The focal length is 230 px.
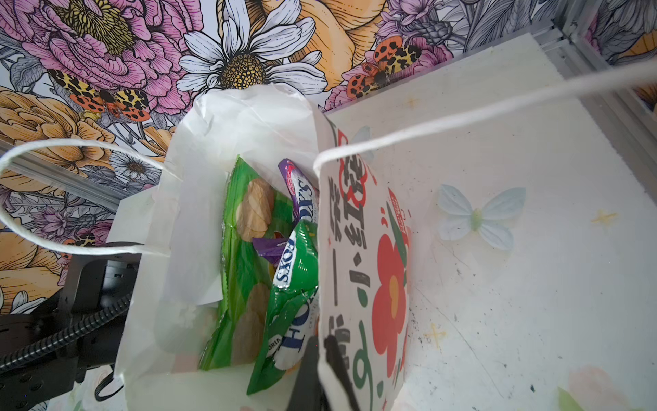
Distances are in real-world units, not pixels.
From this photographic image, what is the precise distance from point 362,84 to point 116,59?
1.517 feet

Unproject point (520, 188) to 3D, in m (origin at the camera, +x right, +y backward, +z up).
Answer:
(0.266, -0.309, 0.037)

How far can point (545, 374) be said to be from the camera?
238mm

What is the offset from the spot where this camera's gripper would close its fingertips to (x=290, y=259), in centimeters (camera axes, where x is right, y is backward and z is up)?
(-2.3, -7.8, 2.1)

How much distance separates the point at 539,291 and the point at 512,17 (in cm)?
43.7

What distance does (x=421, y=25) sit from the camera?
1.319ft

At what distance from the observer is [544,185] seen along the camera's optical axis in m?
0.299

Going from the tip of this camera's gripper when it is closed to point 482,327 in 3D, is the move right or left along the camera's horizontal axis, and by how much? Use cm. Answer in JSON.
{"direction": "right", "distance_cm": 19.1}

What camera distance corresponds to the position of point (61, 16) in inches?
14.29

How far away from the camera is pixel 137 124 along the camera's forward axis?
1.776 feet

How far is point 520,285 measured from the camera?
0.272 meters

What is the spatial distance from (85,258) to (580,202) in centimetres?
55.2

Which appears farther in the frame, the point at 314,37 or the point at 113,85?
the point at 113,85

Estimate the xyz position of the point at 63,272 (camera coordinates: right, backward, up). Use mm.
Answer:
(-711, -632, -138)

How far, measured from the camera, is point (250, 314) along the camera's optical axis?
213mm

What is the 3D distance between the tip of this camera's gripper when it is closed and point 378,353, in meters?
0.059

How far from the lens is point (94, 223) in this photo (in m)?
0.717

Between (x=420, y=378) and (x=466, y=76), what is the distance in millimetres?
453

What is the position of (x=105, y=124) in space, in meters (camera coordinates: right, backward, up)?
(-0.502, -0.534, 0.204)

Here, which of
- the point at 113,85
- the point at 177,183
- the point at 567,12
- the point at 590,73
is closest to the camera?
the point at 177,183

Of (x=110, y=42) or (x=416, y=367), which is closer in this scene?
(x=416, y=367)

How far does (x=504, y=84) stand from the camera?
1.220 feet

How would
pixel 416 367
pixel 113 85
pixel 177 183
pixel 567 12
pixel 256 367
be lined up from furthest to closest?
pixel 113 85 → pixel 567 12 → pixel 416 367 → pixel 177 183 → pixel 256 367

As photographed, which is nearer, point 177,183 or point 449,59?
point 177,183

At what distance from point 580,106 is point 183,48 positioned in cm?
62.4

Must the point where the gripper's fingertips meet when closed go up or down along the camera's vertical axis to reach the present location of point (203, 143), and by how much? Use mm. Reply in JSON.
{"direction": "up", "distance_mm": 117}

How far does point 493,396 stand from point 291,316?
245 millimetres
